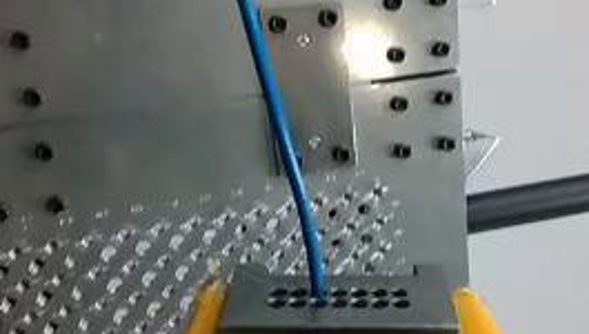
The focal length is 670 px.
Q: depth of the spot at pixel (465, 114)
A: Estimated at 47.0 cm.
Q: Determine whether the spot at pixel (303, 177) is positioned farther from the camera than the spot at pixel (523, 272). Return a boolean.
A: false
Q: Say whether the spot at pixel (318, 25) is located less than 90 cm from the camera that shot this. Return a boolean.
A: true
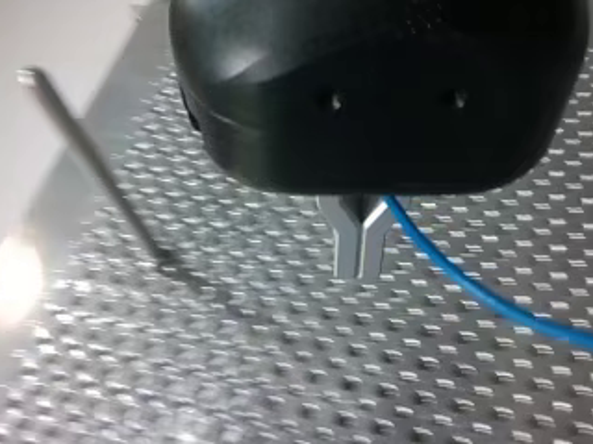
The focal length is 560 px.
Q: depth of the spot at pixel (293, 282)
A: Estimated at 35.6 cm.
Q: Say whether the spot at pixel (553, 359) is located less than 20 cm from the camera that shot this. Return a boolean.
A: false
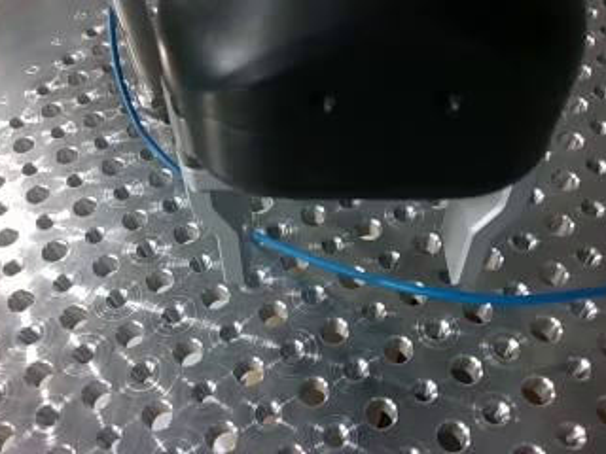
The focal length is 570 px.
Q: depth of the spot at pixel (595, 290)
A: Estimated at 17.9 cm.
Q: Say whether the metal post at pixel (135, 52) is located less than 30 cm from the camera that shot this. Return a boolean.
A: true
